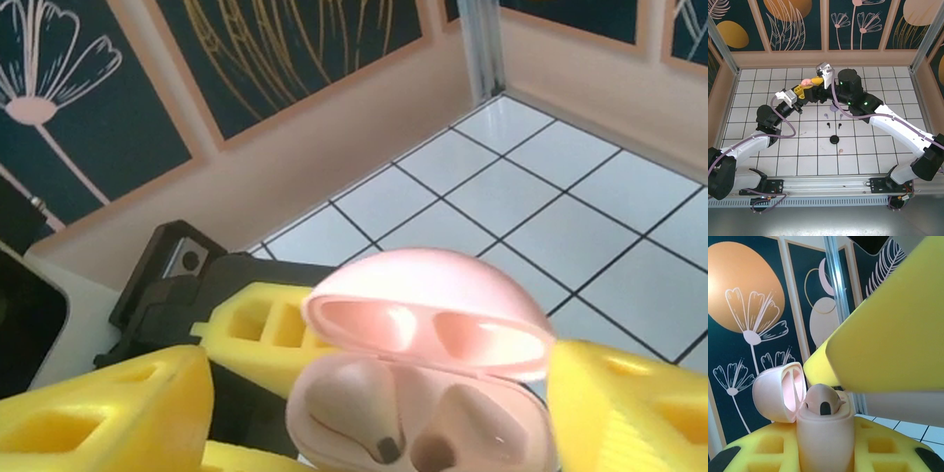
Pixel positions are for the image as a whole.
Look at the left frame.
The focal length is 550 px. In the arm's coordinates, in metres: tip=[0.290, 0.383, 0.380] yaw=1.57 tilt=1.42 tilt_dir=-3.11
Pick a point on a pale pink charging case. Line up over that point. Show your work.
Pale pink charging case: pixel (431, 422)
Spot straight below the gripper: (389, 400)
Error right in the image: about 0.007 m
Error up in the image: about -0.004 m
Image right, in the arm's axes = (cos(yaw), sin(yaw)) = (cos(1.57), sin(1.57)) = (0.001, 1.000)
Image up, in the arm's axes = (-sin(yaw), cos(yaw)) = (-1.000, 0.001)
Move = error right * image right + error up * image up = 0.007 * (0.001, 1.000) + (-0.004) * (-1.000, 0.001) = (0.004, 0.007) m
Goal = tip + move = (0.290, 0.383) + (0.004, 0.007) = (0.294, 0.390) m
Length of the move = sqrt(0.004^2 + 0.007^2) = 0.008 m
Lined up to begin with (within 0.02 m)? 0.008 < 0.02, so yes
